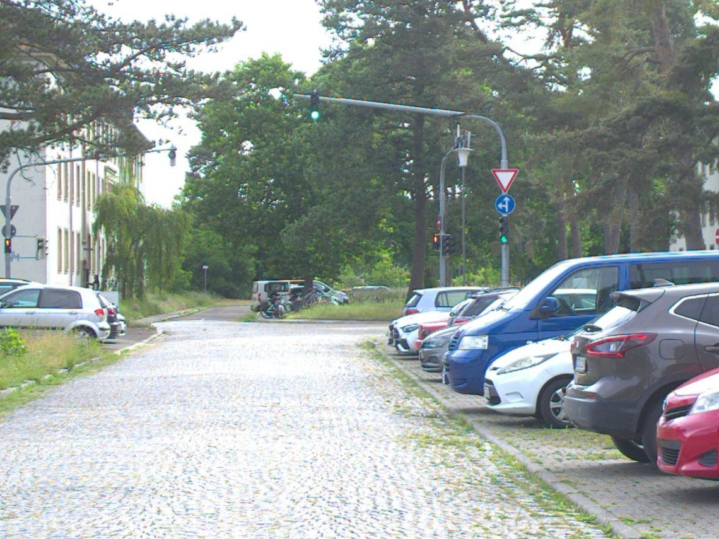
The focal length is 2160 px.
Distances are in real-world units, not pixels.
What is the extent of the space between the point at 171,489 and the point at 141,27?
56557 mm

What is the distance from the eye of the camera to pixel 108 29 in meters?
67.6

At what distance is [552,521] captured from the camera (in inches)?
578

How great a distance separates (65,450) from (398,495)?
528 cm

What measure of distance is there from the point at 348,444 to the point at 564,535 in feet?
23.3

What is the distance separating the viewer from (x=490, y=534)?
529 inches

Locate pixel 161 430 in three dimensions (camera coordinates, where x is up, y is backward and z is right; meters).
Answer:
(-1.67, -22.63, -2.08)

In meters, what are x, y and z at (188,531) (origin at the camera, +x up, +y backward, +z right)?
(-1.61, -13.39, -1.06)

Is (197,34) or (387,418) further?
(197,34)

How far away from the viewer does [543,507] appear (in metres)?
15.5

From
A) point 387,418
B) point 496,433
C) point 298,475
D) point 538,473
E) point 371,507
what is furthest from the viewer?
point 387,418

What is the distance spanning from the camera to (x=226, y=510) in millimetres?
14471

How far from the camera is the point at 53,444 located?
20.7 metres

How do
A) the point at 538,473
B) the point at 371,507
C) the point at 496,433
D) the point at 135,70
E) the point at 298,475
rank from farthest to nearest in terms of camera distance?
the point at 135,70, the point at 496,433, the point at 538,473, the point at 298,475, the point at 371,507

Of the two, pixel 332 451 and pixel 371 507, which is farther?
pixel 332 451

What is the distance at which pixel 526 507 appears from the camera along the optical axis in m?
15.3

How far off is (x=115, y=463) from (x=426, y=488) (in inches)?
130

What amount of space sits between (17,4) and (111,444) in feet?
164

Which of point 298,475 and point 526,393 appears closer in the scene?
point 298,475

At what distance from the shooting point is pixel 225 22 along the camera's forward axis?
71039mm

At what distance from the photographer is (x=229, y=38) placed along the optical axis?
230ft

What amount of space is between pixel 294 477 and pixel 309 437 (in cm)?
502

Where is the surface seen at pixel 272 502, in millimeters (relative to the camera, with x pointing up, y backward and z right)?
(-1612, -15045, -604)
